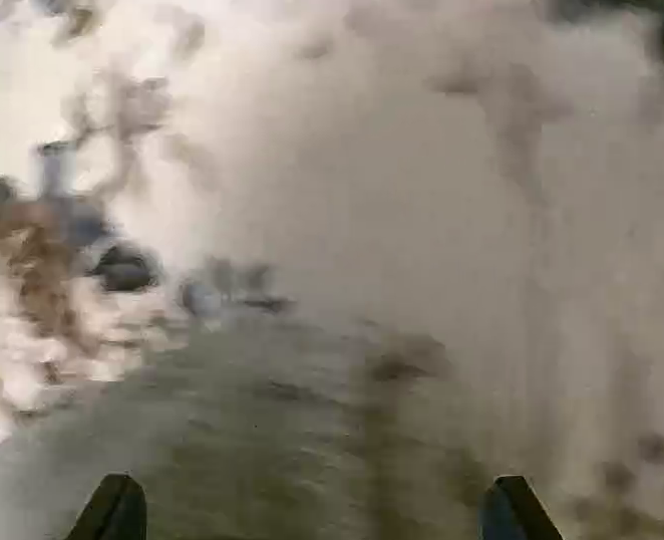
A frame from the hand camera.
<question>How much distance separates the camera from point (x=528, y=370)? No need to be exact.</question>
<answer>That's 20 centimeters.</answer>
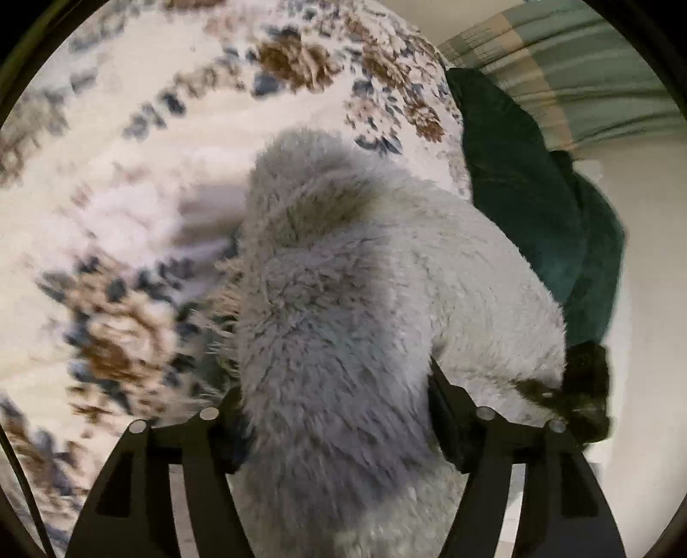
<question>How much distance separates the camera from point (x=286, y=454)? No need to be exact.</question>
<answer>That's 8 centimeters.</answer>
